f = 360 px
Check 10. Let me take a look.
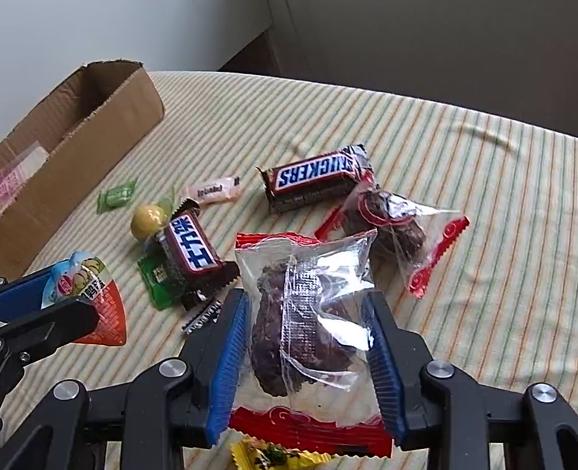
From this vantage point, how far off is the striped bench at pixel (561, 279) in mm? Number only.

166

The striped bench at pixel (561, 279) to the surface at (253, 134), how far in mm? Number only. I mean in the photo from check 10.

259

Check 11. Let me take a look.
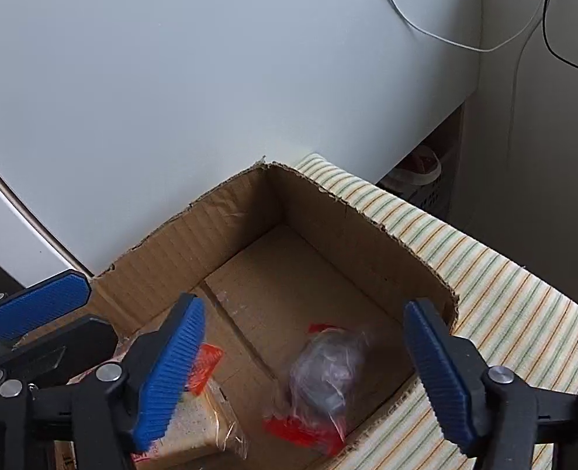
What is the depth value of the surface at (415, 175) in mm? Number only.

608

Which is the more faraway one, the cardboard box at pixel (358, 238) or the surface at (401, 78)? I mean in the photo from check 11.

surface at (401, 78)

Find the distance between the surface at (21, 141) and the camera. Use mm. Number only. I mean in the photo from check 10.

354

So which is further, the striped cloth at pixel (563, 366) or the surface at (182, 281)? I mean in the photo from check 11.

surface at (182, 281)

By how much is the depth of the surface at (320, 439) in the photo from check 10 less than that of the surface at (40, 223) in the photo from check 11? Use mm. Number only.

109

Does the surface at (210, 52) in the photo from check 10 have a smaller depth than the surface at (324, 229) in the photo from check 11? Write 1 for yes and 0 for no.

0

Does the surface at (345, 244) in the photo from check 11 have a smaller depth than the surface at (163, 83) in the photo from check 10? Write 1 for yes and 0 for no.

1

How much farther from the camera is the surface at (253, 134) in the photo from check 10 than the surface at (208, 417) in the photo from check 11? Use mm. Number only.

128

